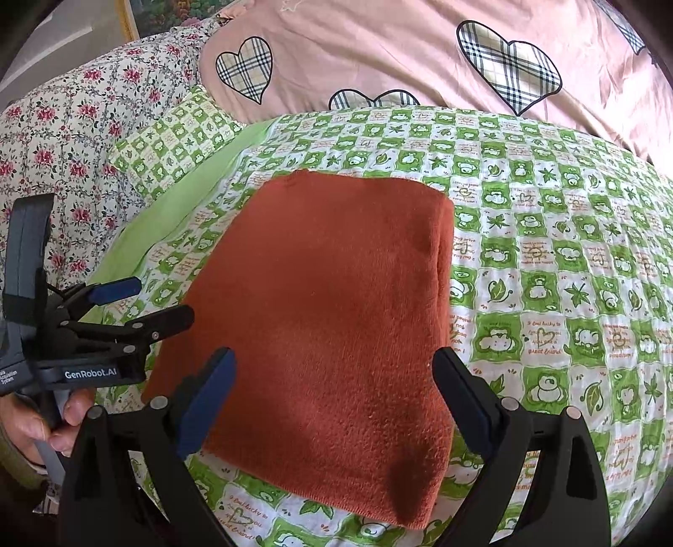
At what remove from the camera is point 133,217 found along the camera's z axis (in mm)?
490

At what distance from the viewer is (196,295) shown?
0.655 ft

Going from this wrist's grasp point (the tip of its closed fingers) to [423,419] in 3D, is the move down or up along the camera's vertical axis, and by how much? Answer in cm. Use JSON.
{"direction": "down", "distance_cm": 3.9}

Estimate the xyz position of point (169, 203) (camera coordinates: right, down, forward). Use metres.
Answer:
(-0.353, -0.160, 0.457)

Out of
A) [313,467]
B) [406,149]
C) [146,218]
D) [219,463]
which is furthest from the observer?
[146,218]

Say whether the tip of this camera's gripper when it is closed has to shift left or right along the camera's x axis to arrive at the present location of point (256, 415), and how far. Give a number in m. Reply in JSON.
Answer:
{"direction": "left", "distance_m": 0.049}

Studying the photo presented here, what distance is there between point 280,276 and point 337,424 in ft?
0.376

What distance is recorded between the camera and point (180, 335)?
0.582 feet

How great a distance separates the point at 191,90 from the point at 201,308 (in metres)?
0.723

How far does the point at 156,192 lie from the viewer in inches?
19.96

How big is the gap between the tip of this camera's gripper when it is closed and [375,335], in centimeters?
3.4

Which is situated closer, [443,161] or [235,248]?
[235,248]

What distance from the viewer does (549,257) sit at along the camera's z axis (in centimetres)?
18.0

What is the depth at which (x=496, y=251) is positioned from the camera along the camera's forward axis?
0.696 ft

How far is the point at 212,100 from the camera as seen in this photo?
1.775ft

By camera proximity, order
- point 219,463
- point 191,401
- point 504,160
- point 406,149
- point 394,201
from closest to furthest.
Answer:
point 191,401
point 219,463
point 394,201
point 504,160
point 406,149

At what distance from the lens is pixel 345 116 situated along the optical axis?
0.432 metres

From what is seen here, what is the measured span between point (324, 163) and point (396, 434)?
365 mm

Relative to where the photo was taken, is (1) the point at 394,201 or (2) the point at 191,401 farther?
(1) the point at 394,201

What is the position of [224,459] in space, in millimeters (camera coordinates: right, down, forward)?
(-69, 115, 123)

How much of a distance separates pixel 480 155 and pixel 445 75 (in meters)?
0.197

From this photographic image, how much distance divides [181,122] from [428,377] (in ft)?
2.431

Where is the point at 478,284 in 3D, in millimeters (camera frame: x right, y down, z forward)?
(124, 6, 198)

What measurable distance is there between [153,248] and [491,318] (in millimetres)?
462

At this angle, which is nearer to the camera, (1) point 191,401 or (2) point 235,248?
(1) point 191,401

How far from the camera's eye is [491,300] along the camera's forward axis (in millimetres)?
183

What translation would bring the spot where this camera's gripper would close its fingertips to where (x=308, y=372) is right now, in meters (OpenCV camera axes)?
(-0.017, 0.021, 0.019)
